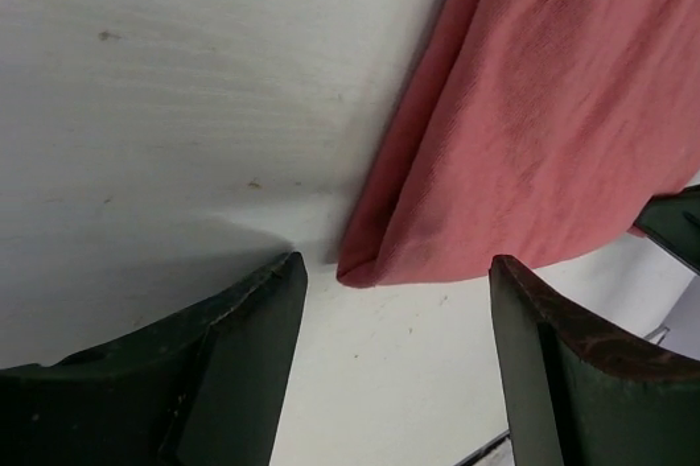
Query: Which way is the fabric at pixel (614, 23) from the fingertips, left or right, and how far (meters)? Use a full sentence.
Result: To be in line with the fabric at pixel (614, 23), the fingertips should slide 0.074 m right.
Query: Is the fabric at pixel (614, 23) still farther away than 0.15 m along the line the tool tip is pointing? (Y/N)
Result: N
